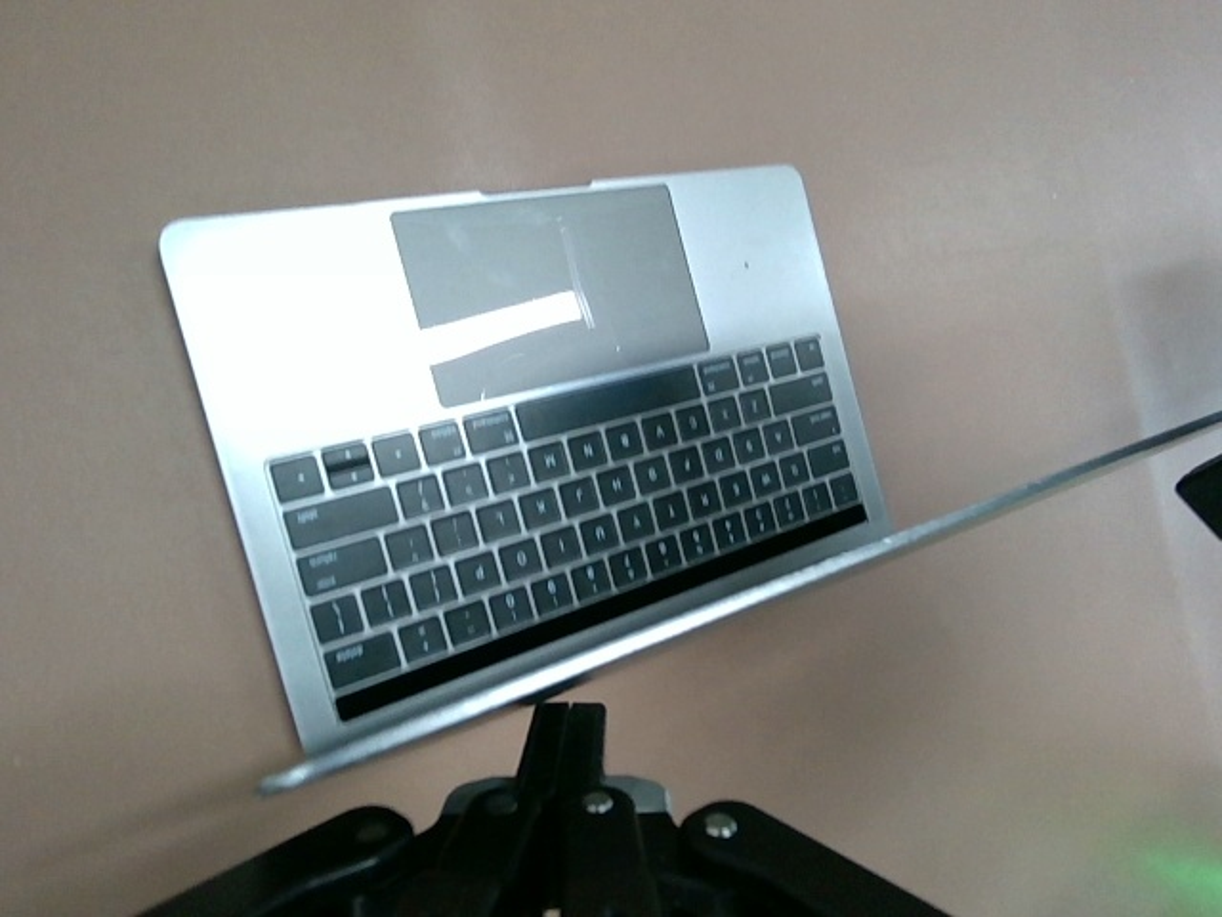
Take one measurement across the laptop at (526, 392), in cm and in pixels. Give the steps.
Actual size ≈ 21.4 cm
Endpoints: (488, 195), (581, 677)
Apparent size = √((581 − 488)² + (677 − 195)²) = 491 px
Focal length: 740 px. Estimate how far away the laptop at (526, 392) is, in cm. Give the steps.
Distance from the camera = focal length × actual size / apparent size = 740 × 21.4 / 491 = 32.3 cm
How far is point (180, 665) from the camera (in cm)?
26.4
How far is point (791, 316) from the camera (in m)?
0.387
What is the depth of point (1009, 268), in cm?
46.7
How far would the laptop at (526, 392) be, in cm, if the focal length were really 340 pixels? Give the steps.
Distance from the camera = focal length × actual size / apparent size = 340 × 21.4 / 491 = 14.8 cm
